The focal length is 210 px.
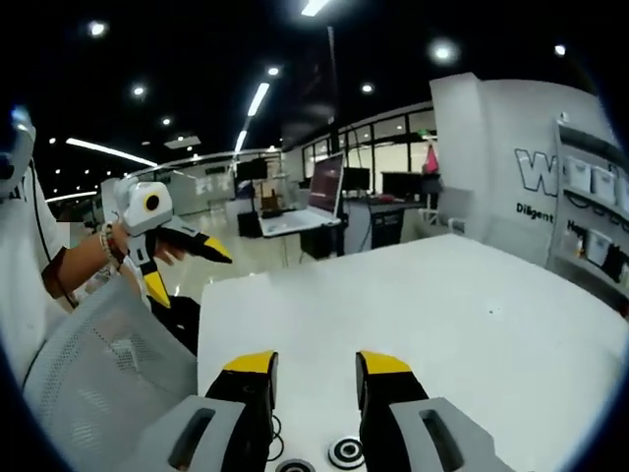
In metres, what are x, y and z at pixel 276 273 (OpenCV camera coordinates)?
(-0.117, 0.069, 0.594)

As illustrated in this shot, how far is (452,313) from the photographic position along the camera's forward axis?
1.226 feet

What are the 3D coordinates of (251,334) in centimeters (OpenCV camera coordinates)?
(-12.2, 15.7, 34.9)

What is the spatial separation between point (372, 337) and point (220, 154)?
534.4 cm

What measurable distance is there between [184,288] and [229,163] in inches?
145.89

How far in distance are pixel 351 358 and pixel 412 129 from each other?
372.3cm

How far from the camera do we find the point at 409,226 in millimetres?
2283

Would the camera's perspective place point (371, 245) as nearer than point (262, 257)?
Yes

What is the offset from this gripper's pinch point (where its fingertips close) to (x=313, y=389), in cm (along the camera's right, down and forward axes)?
(-1.0, 13.2, 11.5)

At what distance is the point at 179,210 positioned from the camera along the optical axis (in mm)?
4222

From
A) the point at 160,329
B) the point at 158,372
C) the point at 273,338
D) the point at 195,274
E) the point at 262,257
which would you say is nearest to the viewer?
the point at 158,372

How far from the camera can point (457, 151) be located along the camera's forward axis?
5.626 feet

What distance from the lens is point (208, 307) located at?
42.5 centimetres

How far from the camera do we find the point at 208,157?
4.30 m

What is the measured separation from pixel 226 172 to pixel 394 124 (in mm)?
3858

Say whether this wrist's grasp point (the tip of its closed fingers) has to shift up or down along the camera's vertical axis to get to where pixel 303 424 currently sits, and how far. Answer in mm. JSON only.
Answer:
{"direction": "down", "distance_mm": 151}

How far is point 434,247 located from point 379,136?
356.5 centimetres

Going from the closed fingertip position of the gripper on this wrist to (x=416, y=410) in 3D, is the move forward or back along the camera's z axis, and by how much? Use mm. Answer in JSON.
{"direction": "back", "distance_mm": 79}

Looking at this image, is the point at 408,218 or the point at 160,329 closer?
the point at 160,329

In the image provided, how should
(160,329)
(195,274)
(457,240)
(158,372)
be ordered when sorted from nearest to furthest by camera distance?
(158,372), (160,329), (457,240), (195,274)

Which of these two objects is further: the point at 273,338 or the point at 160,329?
the point at 273,338

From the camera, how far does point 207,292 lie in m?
0.48

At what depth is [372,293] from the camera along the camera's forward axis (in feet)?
1.57

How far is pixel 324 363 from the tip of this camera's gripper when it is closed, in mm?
198

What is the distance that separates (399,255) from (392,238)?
1619 millimetres

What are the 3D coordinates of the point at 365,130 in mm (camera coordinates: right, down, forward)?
(1008, -2513, 3760)

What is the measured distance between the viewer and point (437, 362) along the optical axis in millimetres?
259
